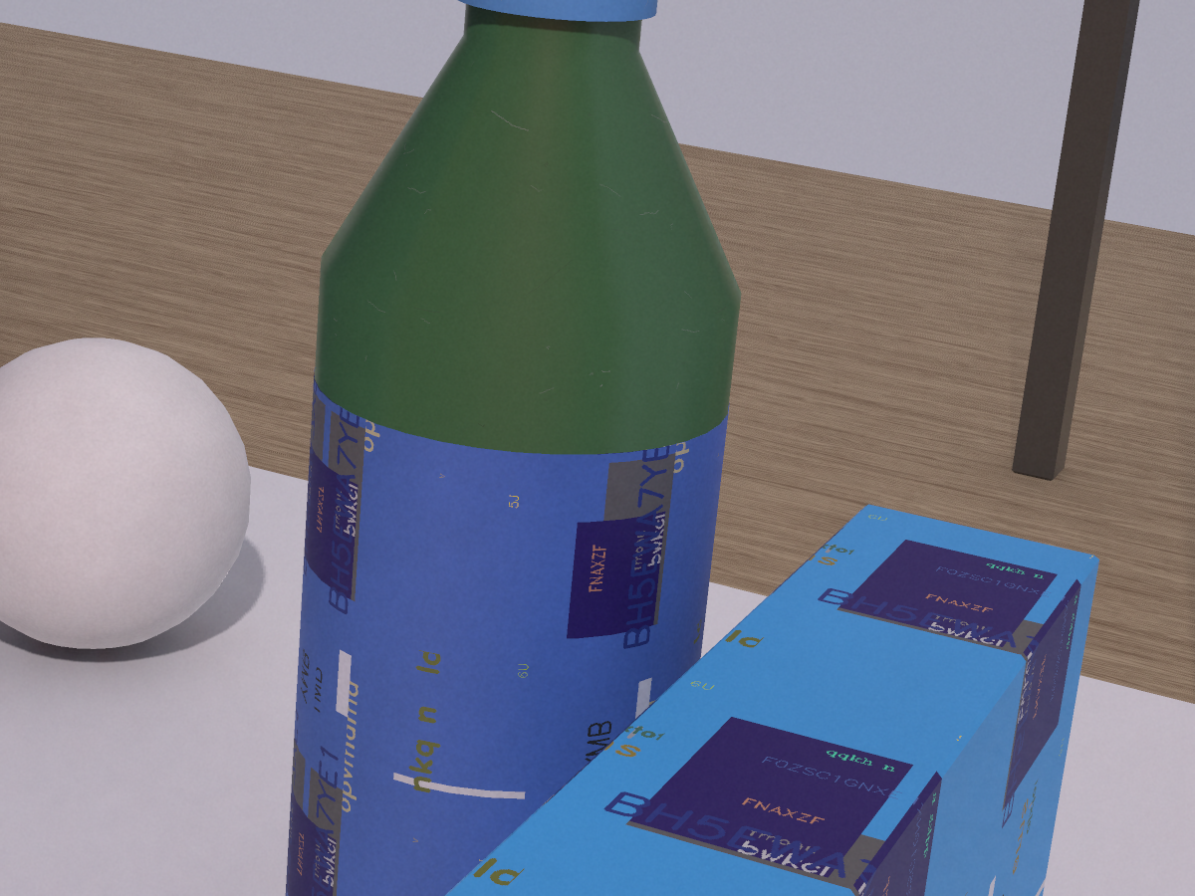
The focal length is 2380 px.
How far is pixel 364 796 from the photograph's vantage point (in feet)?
1.184

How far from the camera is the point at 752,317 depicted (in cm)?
388.7

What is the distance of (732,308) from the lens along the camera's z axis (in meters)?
0.353

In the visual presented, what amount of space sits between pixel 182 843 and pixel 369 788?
91 millimetres

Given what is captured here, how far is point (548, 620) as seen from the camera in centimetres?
34.6

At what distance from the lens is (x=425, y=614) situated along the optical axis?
0.347 meters

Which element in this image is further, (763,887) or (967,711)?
(967,711)

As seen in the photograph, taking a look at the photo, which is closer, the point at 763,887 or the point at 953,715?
the point at 763,887

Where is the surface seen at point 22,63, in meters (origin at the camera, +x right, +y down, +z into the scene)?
(-1.309, -0.876, 5.410)

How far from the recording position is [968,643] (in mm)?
325

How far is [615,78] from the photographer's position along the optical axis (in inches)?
13.45

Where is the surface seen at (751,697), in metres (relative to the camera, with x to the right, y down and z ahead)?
(0.020, 0.032, 0.302)

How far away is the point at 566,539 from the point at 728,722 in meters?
0.056

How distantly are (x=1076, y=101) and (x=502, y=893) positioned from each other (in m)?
2.933

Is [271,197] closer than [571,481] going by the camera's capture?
No

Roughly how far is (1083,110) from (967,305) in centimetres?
103.8

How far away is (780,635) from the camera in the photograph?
0.322 m
